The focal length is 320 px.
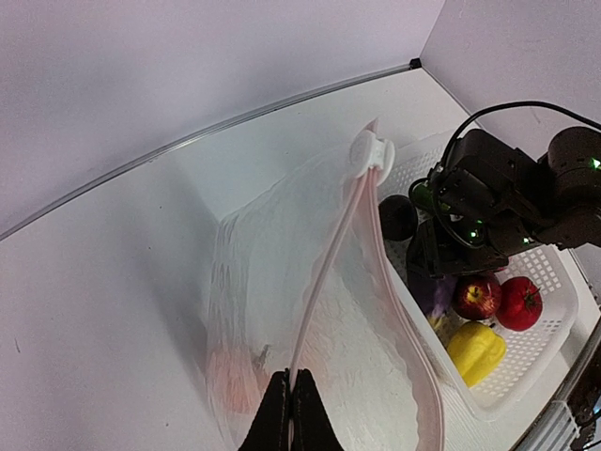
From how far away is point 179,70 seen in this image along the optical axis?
408 millimetres

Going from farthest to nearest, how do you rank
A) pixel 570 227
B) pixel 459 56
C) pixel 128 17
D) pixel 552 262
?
pixel 459 56
pixel 552 262
pixel 128 17
pixel 570 227

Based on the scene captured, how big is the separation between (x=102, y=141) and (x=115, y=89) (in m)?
0.094

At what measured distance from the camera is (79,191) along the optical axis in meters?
0.459

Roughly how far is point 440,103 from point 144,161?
603mm

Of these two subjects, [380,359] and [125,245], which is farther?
[125,245]

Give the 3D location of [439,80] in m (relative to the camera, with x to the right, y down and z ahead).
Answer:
(0.356, -0.334, 0.659)

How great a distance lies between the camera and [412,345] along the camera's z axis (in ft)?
1.145

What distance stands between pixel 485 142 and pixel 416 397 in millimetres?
312

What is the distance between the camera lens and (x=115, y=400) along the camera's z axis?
326 millimetres

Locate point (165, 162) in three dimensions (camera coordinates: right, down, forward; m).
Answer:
(-0.203, -0.093, 0.483)

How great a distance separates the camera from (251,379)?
359mm

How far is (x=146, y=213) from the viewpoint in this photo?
441 mm

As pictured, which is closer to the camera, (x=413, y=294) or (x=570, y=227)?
(x=570, y=227)

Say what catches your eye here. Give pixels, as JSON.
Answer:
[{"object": "thin whitish zipper", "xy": [331, 263]}, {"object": "small white slider", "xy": [371, 150]}]

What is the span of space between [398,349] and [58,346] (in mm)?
467

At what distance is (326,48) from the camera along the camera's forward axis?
519 millimetres

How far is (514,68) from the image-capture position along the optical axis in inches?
18.99
